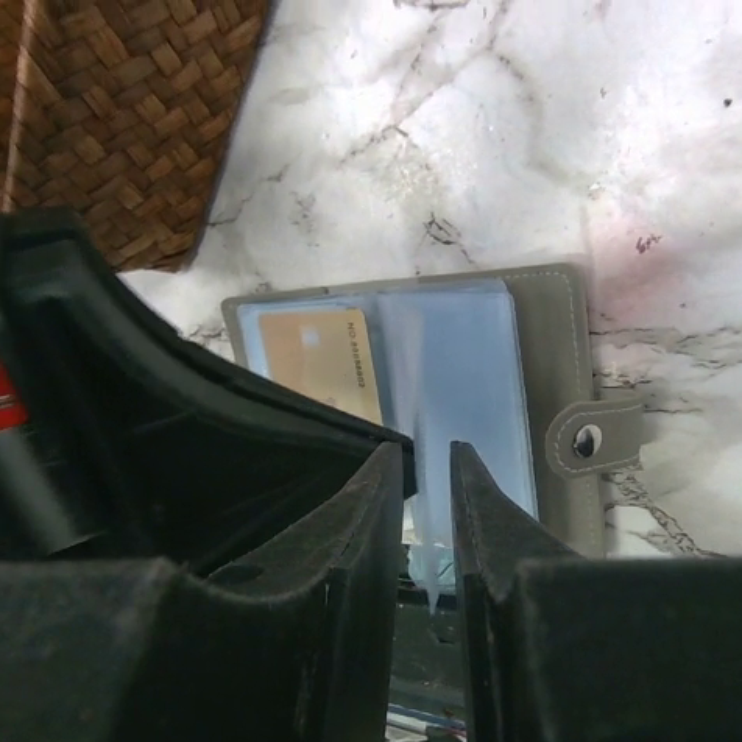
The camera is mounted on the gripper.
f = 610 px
### Horizontal alignment with the gold credit card located at (323, 363) requires moving which way, left or right?
left

### Sideways, where's the brown woven tray located at (120, 109) compared to the fingertips?
left 10.3 cm

### Work out how far the gold credit card located at (323, 363) is from the camera's viewpoint.
23.8 cm

